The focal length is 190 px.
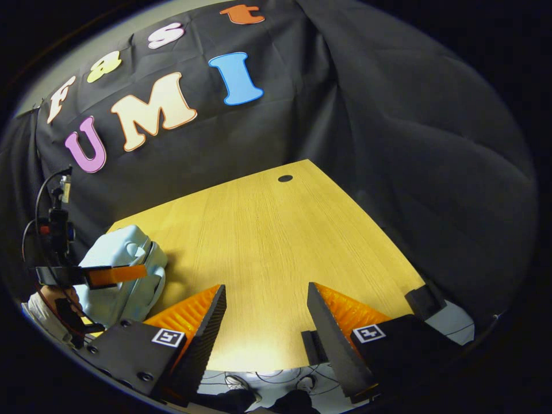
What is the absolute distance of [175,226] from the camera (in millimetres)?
573

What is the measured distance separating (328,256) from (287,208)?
0.727 ft

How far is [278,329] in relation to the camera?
0.766ft

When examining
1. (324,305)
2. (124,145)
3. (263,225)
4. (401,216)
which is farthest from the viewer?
(401,216)

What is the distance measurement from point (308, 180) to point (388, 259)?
421 millimetres

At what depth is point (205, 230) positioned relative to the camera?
0.517 meters

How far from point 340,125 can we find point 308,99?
0.224 m

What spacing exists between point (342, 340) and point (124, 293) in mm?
350

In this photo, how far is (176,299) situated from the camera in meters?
0.309

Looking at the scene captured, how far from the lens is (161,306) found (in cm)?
29.1

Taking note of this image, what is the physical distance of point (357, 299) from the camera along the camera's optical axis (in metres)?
0.244

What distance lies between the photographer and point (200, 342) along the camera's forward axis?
6.5 cm

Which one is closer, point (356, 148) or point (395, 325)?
point (395, 325)

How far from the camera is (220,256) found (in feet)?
1.347

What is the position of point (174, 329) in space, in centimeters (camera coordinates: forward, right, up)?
(6.8, -5.5, -7.7)

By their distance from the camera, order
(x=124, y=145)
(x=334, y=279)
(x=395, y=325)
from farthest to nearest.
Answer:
(x=124, y=145), (x=334, y=279), (x=395, y=325)

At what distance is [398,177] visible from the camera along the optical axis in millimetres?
676

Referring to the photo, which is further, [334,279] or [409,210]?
[409,210]

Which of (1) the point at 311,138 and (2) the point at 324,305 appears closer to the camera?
(2) the point at 324,305

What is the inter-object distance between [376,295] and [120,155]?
106.0 cm

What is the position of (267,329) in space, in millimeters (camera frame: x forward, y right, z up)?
(237, -10, -225)

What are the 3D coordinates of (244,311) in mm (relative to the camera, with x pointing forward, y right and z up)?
(274, -53, -210)

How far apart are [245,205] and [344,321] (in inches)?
20.82
